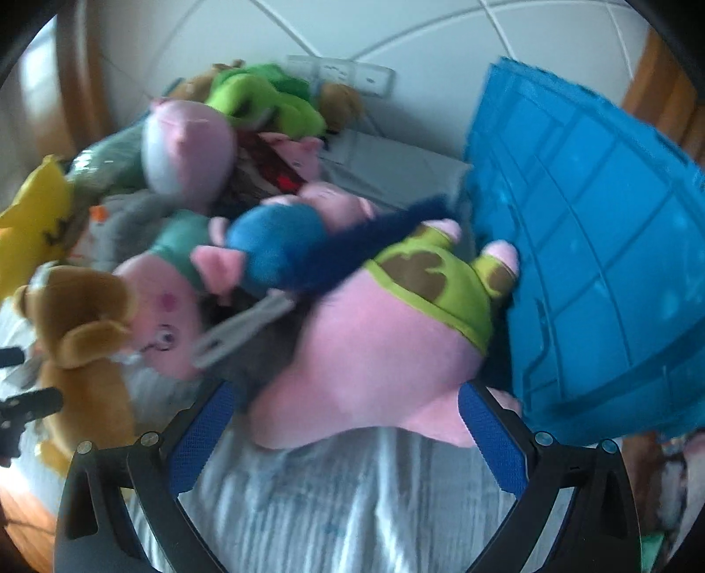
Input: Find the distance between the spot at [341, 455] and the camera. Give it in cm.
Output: 22.4 cm
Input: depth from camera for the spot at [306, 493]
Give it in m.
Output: 0.200 m
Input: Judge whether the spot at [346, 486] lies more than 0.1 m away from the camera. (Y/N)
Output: Y
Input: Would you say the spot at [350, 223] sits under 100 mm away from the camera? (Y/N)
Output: N
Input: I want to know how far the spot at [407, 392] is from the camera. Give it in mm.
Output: 176 mm
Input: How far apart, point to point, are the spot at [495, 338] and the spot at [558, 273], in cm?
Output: 7.8 cm
